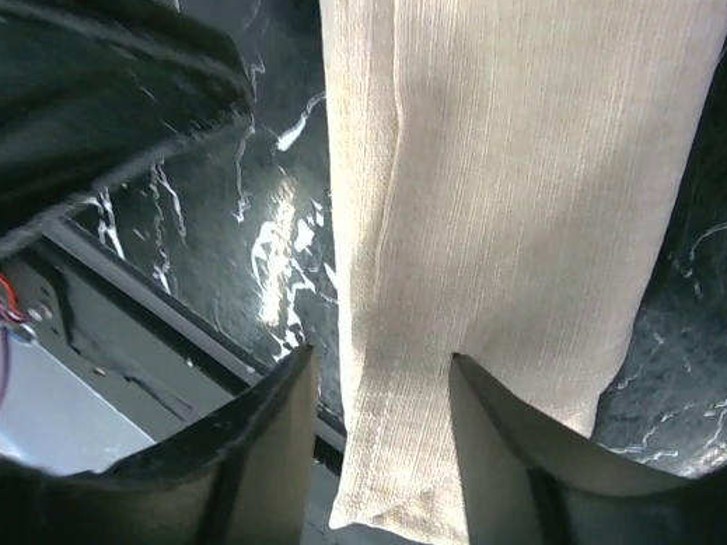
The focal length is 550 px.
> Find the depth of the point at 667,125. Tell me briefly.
In camera coordinates, the point at 667,125 has a depth of 11.2 centimetres.
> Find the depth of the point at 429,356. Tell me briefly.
In camera coordinates, the point at 429,356 has a depth of 15.7 centimetres.
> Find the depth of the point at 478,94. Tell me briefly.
In camera coordinates, the point at 478,94 has a depth of 12.7 centimetres.
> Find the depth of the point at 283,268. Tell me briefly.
In camera coordinates, the point at 283,268 has a depth of 22.3 centimetres.
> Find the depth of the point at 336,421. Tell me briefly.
In camera coordinates, the point at 336,421 has a depth of 25.7 centimetres.
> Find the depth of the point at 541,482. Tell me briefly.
In camera coordinates, the point at 541,482 has a depth of 6.4 centimetres.
